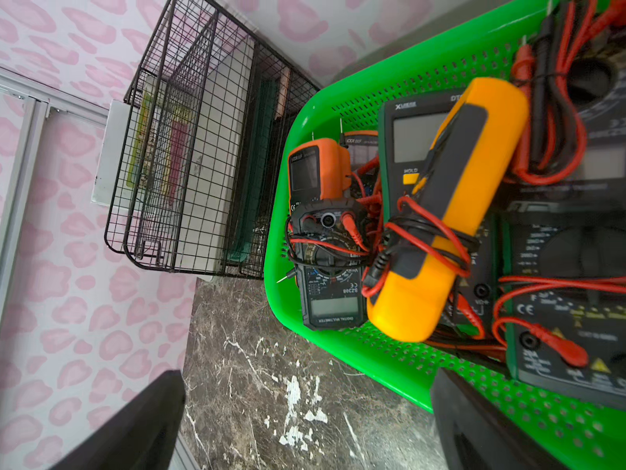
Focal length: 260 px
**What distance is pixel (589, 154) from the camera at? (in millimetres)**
143mm

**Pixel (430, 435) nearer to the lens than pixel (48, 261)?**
yes

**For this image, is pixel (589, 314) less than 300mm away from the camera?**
yes

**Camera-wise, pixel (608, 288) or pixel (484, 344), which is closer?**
pixel (608, 288)

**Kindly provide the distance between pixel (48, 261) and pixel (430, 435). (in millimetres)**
802mm

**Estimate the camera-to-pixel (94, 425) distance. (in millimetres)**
654mm

